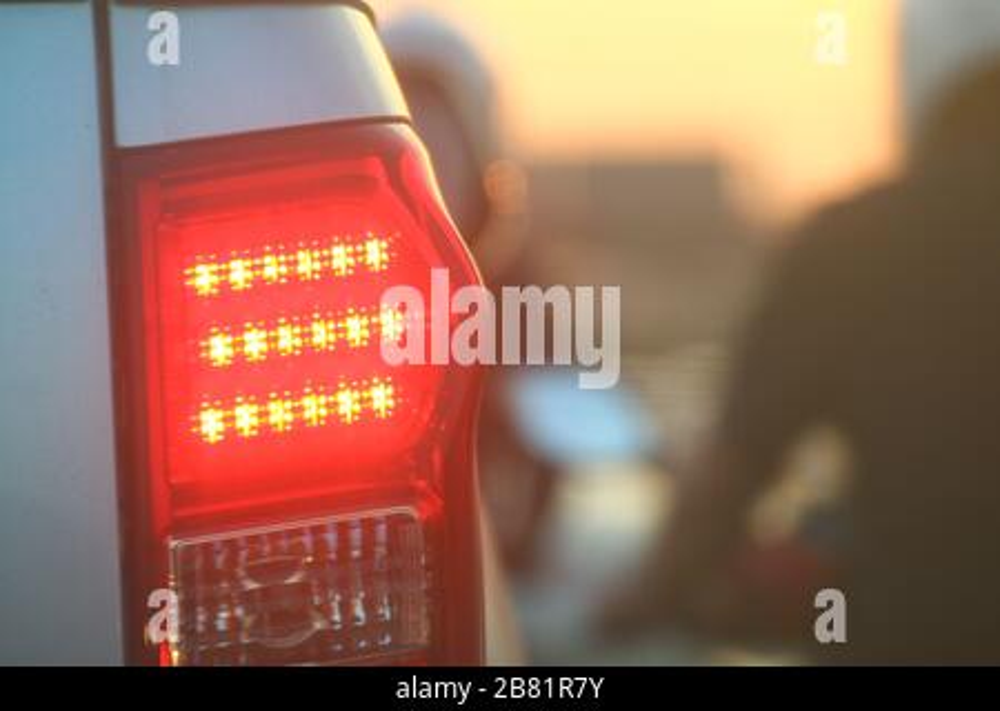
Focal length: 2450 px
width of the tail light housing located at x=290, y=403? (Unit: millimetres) 182
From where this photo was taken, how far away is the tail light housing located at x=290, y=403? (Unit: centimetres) 123.6
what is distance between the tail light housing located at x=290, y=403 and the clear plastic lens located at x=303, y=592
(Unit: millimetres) 99
